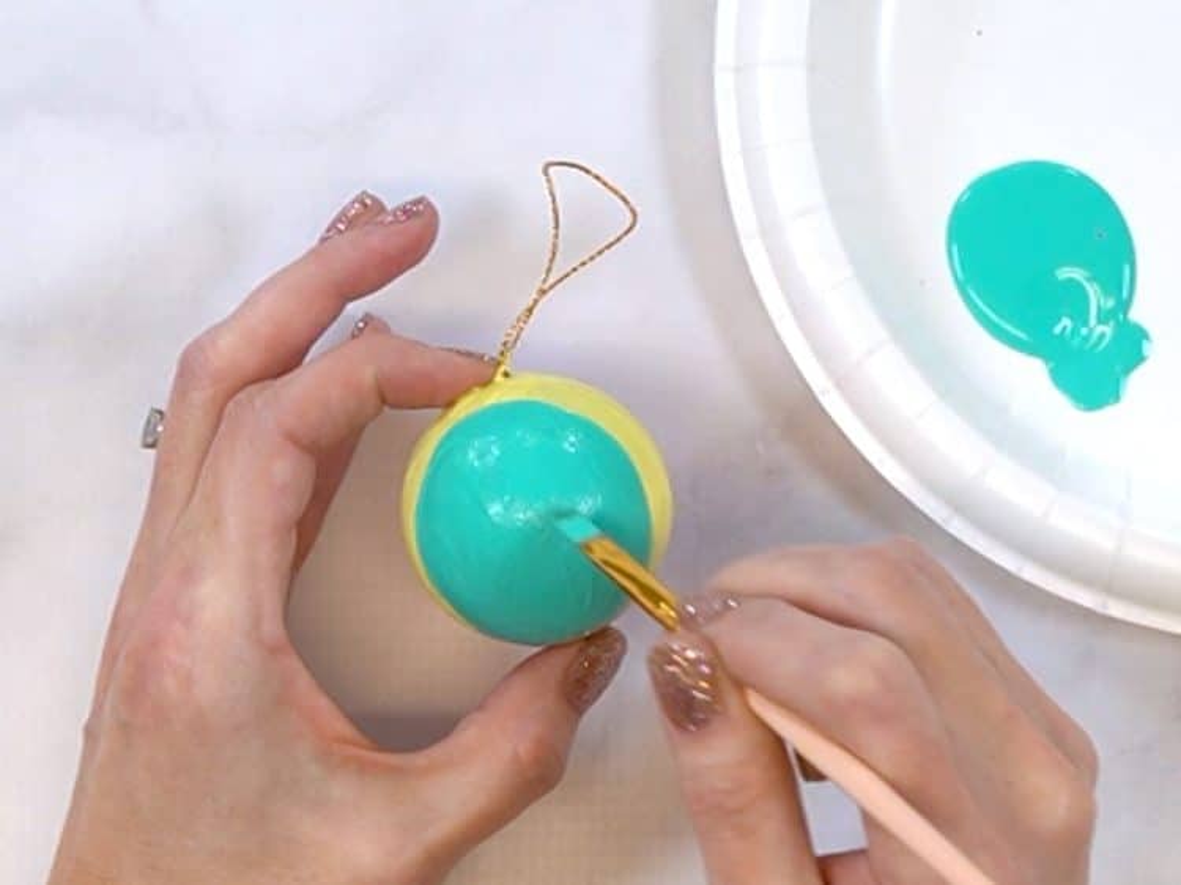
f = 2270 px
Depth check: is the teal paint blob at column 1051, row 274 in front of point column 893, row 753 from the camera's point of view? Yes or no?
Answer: no
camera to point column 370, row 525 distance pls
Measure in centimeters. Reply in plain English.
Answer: Point column 370, row 525 has a depth from the camera of 39.1 centimeters.
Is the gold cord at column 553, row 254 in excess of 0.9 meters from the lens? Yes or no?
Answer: no
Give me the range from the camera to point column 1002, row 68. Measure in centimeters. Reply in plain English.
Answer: Point column 1002, row 68 lies at roughly 39.5 centimeters from the camera.
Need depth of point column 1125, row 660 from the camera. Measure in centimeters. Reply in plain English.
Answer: The range from the camera to point column 1125, row 660 is 39.3 centimeters.
